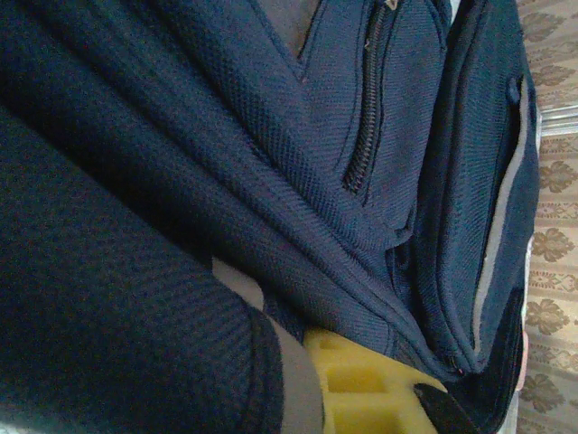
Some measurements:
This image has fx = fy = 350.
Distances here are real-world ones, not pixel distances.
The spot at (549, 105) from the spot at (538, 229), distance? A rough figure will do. approx 25 cm
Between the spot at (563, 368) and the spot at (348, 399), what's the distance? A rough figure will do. I'd say 79 cm.
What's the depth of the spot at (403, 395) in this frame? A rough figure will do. About 6 cm.
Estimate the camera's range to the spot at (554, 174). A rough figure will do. About 72 cm.
